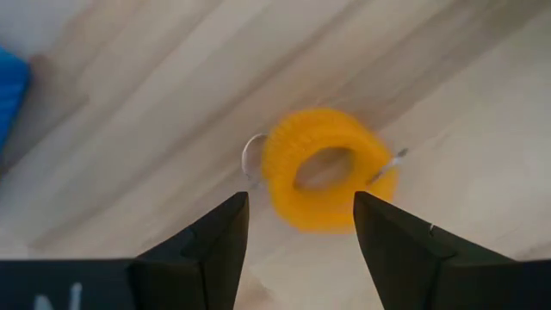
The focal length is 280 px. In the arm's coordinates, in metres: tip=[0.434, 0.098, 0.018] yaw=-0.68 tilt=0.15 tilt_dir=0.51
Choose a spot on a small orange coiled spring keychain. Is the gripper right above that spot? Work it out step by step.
Small orange coiled spring keychain: at (327, 168)
Spot straight below the gripper: (298, 193)
Gap right in the image ≈ 0.014 m
Gap up in the image ≈ 0.010 m
Image right, in the arm's axes = (cos(yaw), sin(yaw)) = (cos(-0.68), sin(-0.68)) = (0.778, -0.629)
Image up, in the arm's axes = (-sin(yaw), cos(yaw)) = (0.629, 0.778)
Move = gap right · image right + gap up · image up = 0.014 · (0.778, -0.629) + 0.010 · (0.629, 0.778) = (0.017, -0.001) m
New position = tip + move = (0.434, 0.098) + (0.017, -0.001) = (0.451, 0.097) m
Distance to move = √(0.017² + (-0.001)²) = 0.017 m
Lined up (within 0.02 m)? 0.017 < 0.02, so yes
